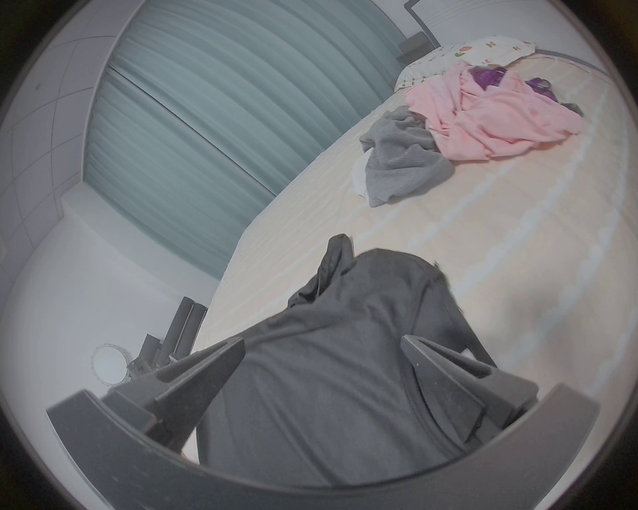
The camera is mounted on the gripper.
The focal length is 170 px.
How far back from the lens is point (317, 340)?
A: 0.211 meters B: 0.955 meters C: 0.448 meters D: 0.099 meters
A

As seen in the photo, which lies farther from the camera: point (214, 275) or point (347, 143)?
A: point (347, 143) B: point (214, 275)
B

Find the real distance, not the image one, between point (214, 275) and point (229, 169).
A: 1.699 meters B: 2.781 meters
A

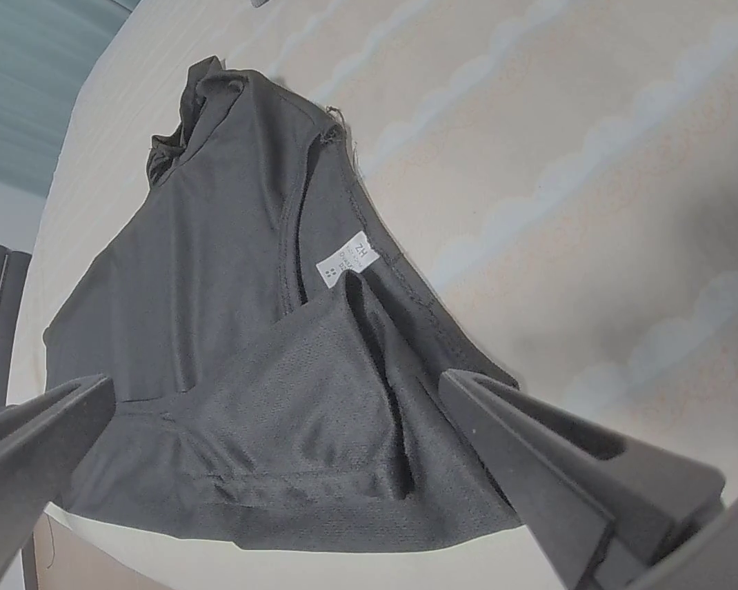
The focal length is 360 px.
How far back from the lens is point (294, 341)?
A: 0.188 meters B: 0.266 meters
A

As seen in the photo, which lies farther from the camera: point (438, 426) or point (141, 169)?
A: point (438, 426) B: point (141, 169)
B

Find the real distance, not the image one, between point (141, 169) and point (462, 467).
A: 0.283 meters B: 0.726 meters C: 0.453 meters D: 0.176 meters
C

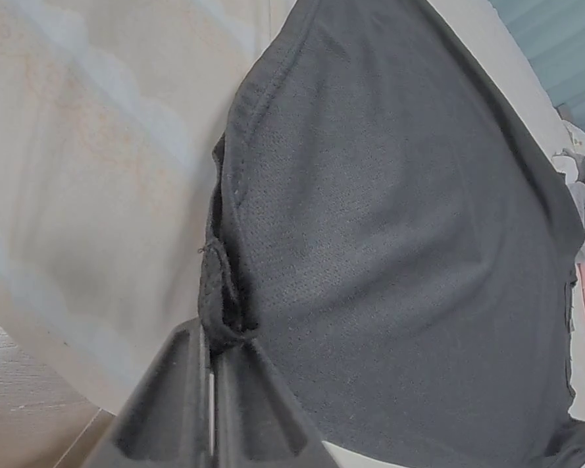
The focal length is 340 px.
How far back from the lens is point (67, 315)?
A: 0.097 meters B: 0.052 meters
A

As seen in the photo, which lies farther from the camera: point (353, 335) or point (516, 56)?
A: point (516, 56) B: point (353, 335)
A

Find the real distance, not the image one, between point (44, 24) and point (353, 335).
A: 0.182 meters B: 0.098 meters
A

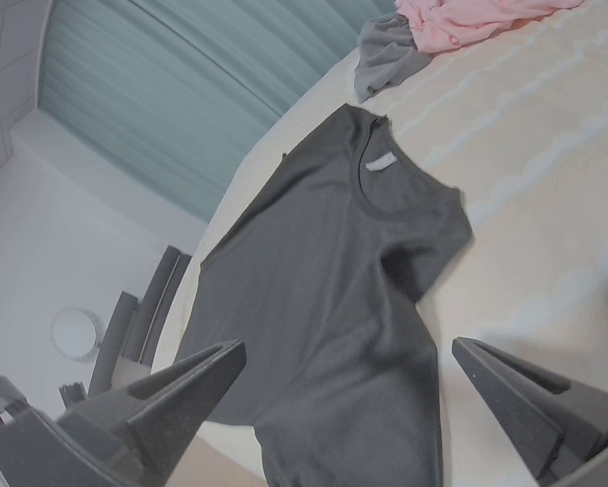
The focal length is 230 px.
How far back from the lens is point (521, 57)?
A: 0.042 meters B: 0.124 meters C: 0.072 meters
B

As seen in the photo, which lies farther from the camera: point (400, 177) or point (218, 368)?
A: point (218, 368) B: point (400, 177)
B

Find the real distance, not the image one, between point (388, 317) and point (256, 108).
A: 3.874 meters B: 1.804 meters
B

